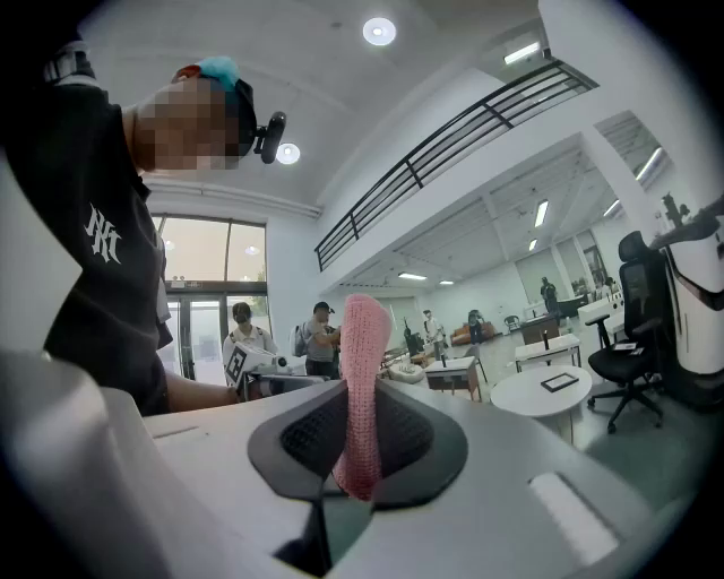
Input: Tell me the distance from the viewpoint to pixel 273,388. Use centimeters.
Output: 21.5 centimeters
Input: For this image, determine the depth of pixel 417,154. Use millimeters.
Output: 2275 millimeters
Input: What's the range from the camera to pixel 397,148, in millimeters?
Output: 2647 millimeters
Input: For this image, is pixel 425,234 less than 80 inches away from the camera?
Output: no
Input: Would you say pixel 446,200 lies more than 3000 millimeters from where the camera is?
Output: no
